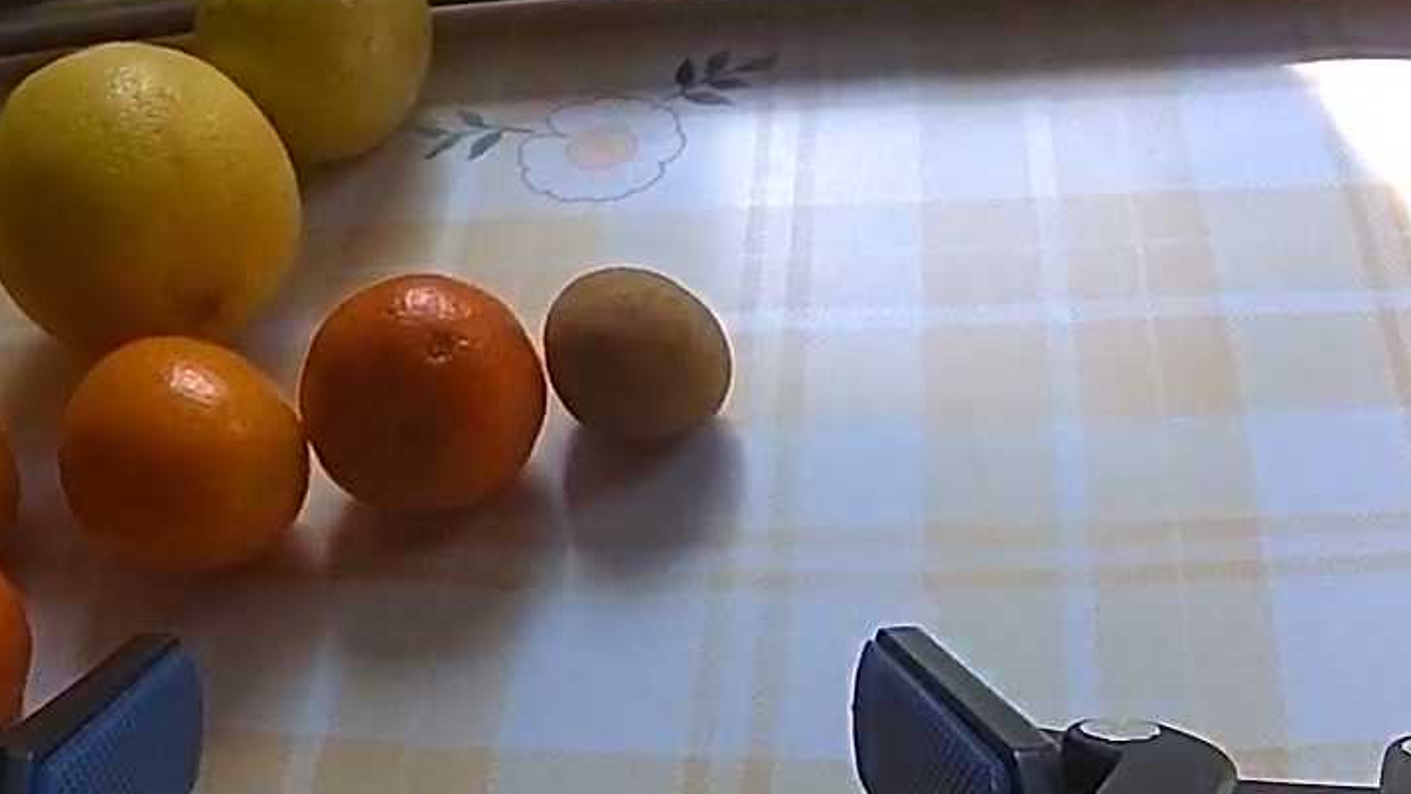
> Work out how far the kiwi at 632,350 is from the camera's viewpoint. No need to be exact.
It's 21 cm away.
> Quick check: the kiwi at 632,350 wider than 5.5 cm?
no
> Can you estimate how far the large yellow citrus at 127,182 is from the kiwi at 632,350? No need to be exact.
Somewhere around 8 cm.
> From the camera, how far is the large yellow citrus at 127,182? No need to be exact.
Roughly 23 cm.
